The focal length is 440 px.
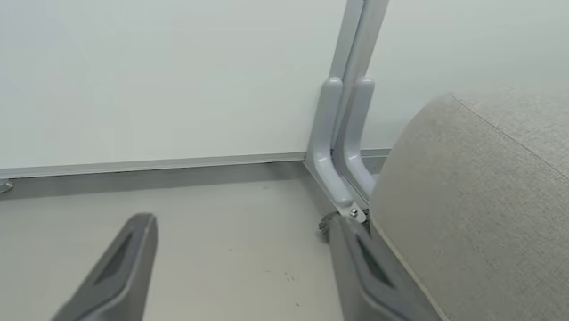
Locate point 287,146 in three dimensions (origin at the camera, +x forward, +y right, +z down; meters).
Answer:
(0.871, 0.005, -0.026)

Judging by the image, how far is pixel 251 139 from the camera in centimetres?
82.9

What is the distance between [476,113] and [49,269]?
0.625 meters

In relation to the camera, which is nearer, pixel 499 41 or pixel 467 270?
pixel 467 270

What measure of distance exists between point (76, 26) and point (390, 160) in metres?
0.487

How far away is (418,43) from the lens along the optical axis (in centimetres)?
84.8

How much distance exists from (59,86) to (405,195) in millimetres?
530

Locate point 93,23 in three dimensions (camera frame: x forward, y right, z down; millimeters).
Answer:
(616, -272, -196)

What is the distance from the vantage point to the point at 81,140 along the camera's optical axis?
0.700 metres

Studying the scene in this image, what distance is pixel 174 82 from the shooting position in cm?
71.0

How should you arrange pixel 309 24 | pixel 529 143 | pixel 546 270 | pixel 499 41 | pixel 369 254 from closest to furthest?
1. pixel 369 254
2. pixel 546 270
3. pixel 529 143
4. pixel 309 24
5. pixel 499 41

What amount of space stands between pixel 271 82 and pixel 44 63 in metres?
0.364

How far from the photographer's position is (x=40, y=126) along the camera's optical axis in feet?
2.167

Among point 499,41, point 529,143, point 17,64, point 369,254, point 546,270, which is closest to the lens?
point 369,254

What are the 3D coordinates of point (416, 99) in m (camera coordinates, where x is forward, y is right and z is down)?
(0.921, 0.258, -0.118)

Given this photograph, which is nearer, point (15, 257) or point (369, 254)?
point (369, 254)

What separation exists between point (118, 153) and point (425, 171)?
1.607ft

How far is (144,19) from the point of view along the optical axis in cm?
64.1

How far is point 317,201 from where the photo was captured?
0.877m

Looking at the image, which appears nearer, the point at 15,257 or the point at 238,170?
the point at 15,257

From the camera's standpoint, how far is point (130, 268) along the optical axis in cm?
8.0

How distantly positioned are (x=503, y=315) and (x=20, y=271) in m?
0.636

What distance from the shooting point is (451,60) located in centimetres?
89.8
